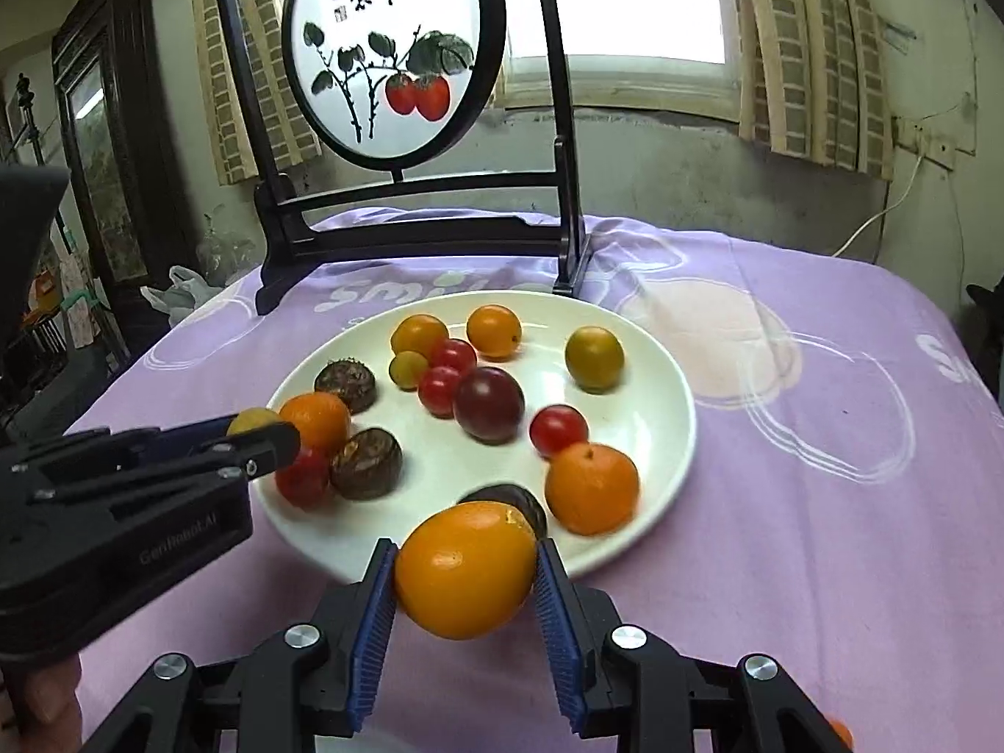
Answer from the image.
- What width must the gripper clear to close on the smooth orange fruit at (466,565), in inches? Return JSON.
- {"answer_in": 1.5}
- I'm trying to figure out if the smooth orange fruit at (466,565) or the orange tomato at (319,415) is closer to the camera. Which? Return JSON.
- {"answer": "smooth orange fruit"}
